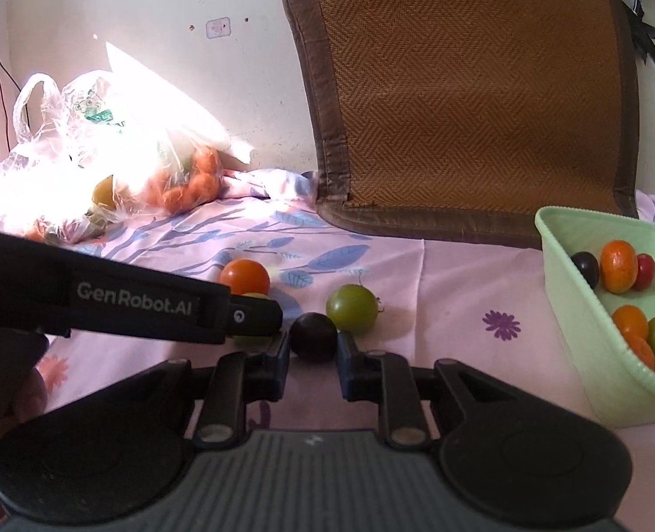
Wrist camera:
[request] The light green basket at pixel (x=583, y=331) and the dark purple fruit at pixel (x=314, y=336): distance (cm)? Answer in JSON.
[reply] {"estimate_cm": 14.0}
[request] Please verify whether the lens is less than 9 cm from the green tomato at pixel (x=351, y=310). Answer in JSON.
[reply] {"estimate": false}
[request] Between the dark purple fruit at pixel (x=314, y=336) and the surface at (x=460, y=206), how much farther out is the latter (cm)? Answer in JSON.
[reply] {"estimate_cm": 15.2}
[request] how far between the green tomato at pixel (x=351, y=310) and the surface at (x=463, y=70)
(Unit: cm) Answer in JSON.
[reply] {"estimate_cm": 26.3}
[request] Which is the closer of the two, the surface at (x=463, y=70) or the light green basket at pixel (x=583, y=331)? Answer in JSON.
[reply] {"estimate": "light green basket at pixel (x=583, y=331)"}
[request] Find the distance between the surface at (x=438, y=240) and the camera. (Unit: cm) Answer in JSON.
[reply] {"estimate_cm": 26.6}
